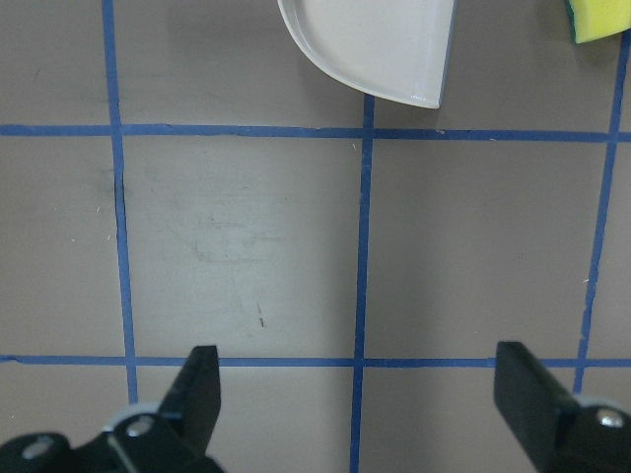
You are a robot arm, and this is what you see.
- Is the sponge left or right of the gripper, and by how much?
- Probably 220 millimeters to the right.
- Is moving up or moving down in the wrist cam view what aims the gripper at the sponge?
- Nudge it up.
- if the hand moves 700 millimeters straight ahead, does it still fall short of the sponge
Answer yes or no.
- no
